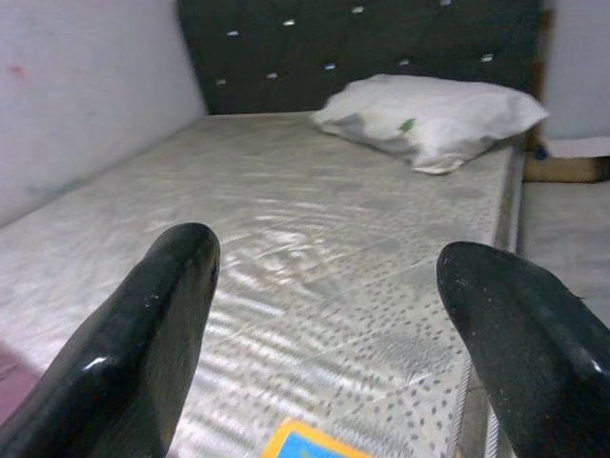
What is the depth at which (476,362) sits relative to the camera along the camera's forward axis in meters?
0.09

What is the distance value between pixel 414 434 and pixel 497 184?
2.025 ft

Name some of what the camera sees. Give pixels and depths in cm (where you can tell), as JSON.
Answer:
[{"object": "book", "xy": [311, 445]}, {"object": "pillow", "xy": [429, 115], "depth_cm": 96.5}]

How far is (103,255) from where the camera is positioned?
91.4 centimetres

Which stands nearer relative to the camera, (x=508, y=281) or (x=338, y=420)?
(x=508, y=281)

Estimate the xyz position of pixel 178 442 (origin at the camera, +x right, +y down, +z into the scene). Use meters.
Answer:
(-0.158, 0.266, 0.480)

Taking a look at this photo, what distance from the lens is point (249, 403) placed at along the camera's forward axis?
0.51 meters

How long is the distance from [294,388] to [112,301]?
49.2 cm

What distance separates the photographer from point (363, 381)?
50.7 cm

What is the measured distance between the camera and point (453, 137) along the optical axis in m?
0.93

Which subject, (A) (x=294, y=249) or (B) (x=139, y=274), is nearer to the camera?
(B) (x=139, y=274)

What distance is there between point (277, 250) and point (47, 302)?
48.1 cm

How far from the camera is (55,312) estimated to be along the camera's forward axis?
75.7cm

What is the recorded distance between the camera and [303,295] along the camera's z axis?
0.67m

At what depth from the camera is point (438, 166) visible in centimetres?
95.4

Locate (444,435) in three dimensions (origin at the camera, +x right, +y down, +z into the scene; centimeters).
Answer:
(15.5, 23.2, 43.2)

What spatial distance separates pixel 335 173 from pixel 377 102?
0.25 meters

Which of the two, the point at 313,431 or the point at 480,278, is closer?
the point at 480,278
